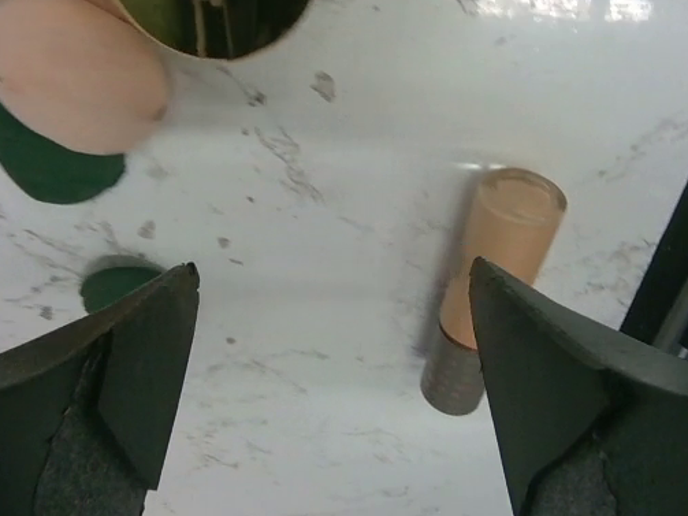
(1) Which side should I shove the tan tube at (504, 249) from, right or left, so it slides out of the frame across the closer side edge? Format: JSON
Solution: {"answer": "left"}
(2) With 12 o'clock as straight ahead, which is closer to the direction of the tan tube at (504, 249) for a viewer in front of the camera looking back at it: 9 o'clock or 3 o'clock? Format: JSON
Solution: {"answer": "9 o'clock"}
